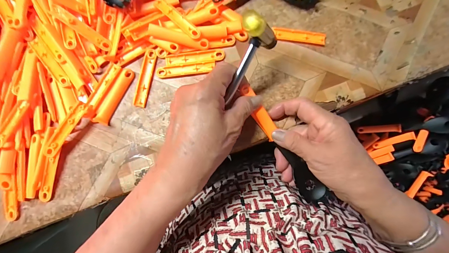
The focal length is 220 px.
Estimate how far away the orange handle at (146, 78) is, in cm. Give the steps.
Opposite edges: (152, 49), (139, 107)
Actual size ≈ 7.7 cm
Size in the image = √((152 - 139)² + (107 - 49)²) = 59 px
Distance = focal length × actual size / size in the image = 220 × 7.7 / 59 = 28.7 cm
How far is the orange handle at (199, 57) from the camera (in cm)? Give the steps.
Opposite edges: (165, 60), (225, 54)
Actual size ≈ 7.8 cm
Size in the image = √((225 - 165)² + (60 - 54)²) = 60 px
Distance = focal length × actual size / size in the image = 220 × 7.8 / 60 = 28.6 cm
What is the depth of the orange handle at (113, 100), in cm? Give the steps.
Opposite edges: (129, 69), (99, 123)
Actual size ≈ 7.8 cm
Size in the image = √((129 - 99)² + (123 - 69)²) = 62 px
Distance = focal length × actual size / size in the image = 220 × 7.8 / 62 = 27.7 cm
